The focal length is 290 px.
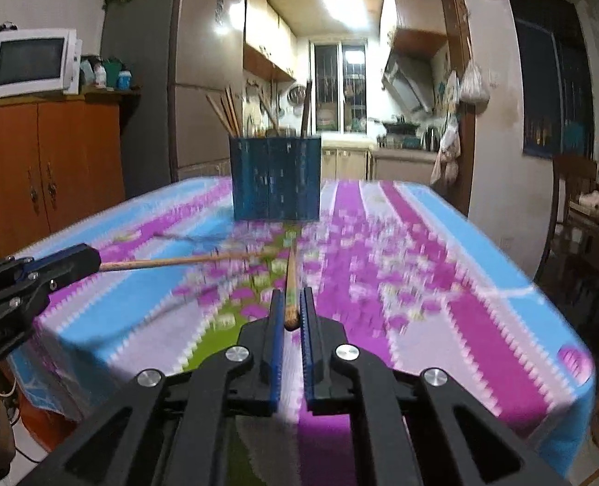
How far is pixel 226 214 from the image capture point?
0.497 meters

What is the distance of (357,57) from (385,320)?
3.971 meters

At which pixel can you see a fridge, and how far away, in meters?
(180, 78), 0.918 meters

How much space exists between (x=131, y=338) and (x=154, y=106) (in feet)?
3.648

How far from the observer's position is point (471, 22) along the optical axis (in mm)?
1027

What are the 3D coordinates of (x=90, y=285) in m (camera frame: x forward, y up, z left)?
(0.251, -0.051, 0.232)

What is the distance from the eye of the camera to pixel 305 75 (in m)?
3.319

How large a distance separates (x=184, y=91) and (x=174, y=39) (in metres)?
0.243

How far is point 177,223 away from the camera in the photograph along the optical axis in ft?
1.489

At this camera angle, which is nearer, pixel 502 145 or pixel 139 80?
pixel 139 80

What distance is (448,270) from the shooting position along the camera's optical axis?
0.964ft

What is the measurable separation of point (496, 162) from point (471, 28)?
0.816 m

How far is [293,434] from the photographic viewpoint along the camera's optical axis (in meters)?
0.130

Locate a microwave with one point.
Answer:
[30,62]

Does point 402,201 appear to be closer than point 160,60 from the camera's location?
Yes

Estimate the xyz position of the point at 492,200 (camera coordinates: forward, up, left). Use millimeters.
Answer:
(1379, 237, -1138)

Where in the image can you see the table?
(452, 295)

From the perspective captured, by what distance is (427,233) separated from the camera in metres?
0.405

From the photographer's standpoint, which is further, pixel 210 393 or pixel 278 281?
pixel 278 281

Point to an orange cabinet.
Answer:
(27, 175)

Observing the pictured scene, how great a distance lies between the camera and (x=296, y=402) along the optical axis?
0.477 ft

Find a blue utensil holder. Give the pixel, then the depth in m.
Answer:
[275,177], 0.422 m
